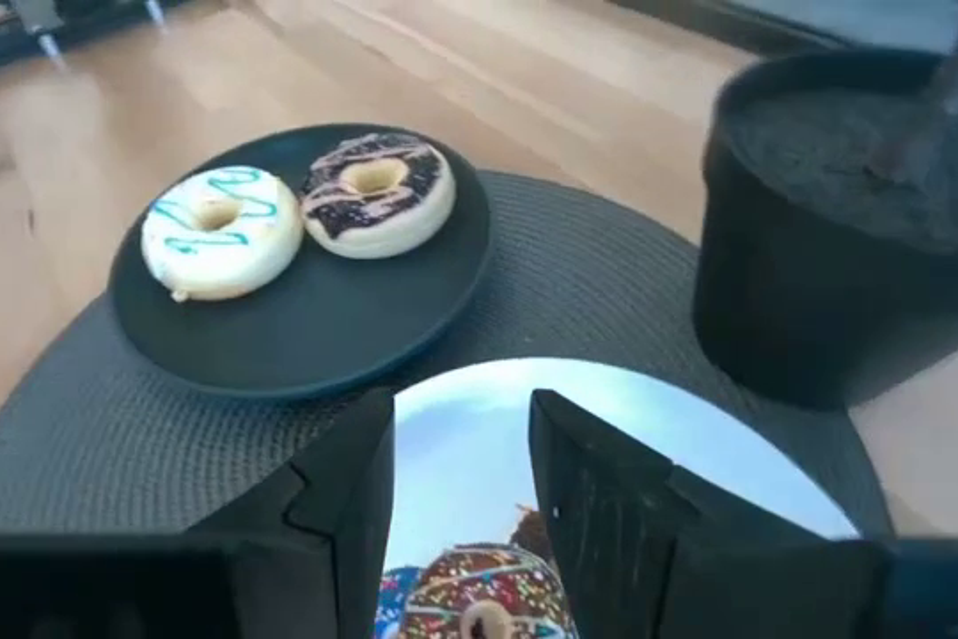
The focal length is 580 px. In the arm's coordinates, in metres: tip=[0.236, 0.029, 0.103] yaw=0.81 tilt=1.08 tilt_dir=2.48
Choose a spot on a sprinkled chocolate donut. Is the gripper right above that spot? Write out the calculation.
Sprinkled chocolate donut: pixel (472, 595)
Where the gripper would land: (499, 551)
Gap right in the picture ≈ -0.008 m
Gap up in the picture ≈ -0.010 m
Picture right, in the arm's axes = (cos(yaw), sin(yaw)) = (cos(0.81), sin(0.81)) = (0.689, 0.724)
Picture up, in the arm's axes = (-sin(yaw), cos(yaw)) = (-0.724, 0.689)
Move = gap right × picture right + gap up × picture up = -0.008 × (0.689, 0.724) + (-0.010) × (-0.724, 0.689) = (0.002, -0.013) m
Goal = tip + move = (0.236, 0.029) + (0.002, -0.013) = (0.238, 0.016) m
Length of the move = √(0.002² + (-0.013)²) = 0.013 m
Lined up (within 0.02 m)? 0.013 < 0.02, so yes
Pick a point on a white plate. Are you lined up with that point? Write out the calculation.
White plate: pixel (699, 435)
Where the gripper would land: (499, 551)
Gap right in the picture ≈ 0.076 m
Gap up in the picture ≈ 0.049 m
Picture right, in the arm's axes = (cos(yaw), sin(yaw)) = (cos(0.81), sin(0.81)) = (0.689, 0.724)
Picture up, in the arm's axes = (-sin(yaw), cos(yaw)) = (-0.724, 0.689)
Move = gap right × picture right + gap up × picture up = 0.076 × (0.689, 0.724) + 0.049 × (-0.724, 0.689) = (0.017, 0.089) m
Goal = tip + move = (0.236, 0.029) + (0.017, 0.089) = (0.253, 0.118) m
Length of the move = √(0.017² + 0.089²) = 0.091 m
Lined up (within 0.02 m)? 0.091 ≥ 0.02, so no
